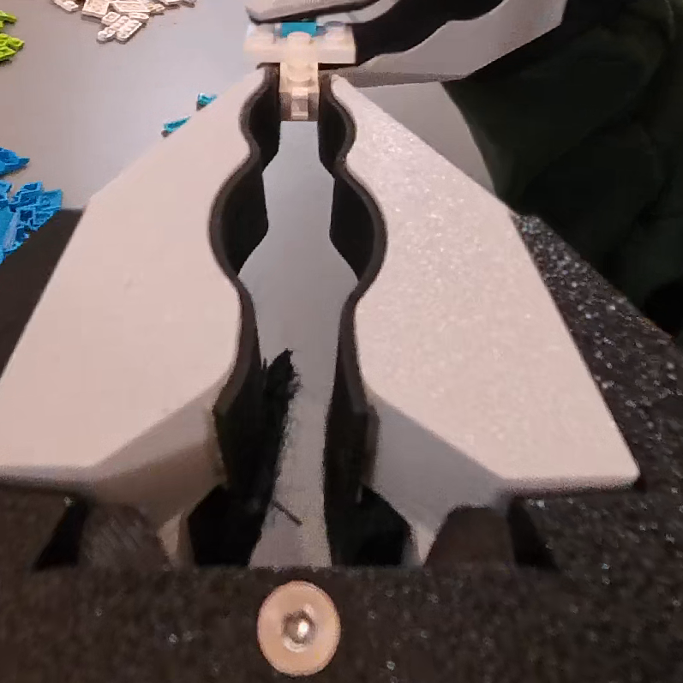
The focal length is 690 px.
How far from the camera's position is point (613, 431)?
0.075 metres

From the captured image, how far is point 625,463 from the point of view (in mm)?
73

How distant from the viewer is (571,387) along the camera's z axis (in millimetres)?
78

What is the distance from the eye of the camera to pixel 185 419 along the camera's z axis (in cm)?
7.2

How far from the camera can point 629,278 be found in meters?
0.369

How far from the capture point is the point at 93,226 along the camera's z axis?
3.51 inches

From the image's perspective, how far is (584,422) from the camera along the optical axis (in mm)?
75
